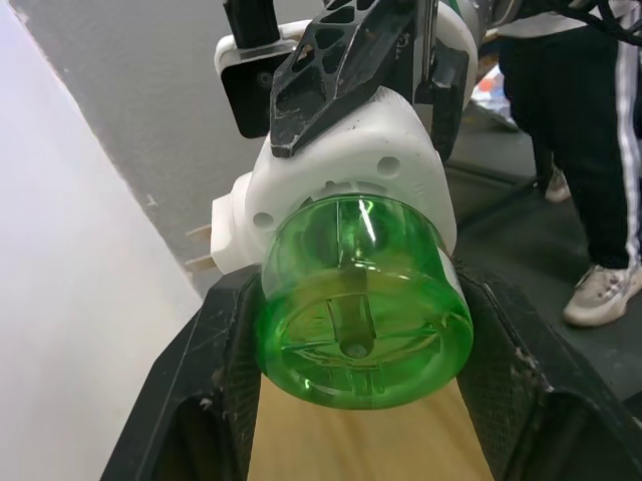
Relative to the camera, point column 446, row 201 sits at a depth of 9.2 cm.
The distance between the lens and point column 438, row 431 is 27.0 cm.
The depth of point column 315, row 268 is 7.2 cm.
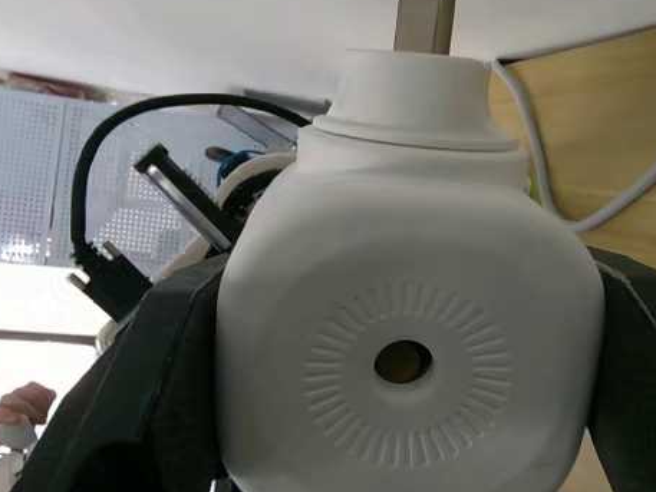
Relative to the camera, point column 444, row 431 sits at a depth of 8.5 cm.
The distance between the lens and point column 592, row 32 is 35.1 cm.
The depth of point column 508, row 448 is 8.4 cm.
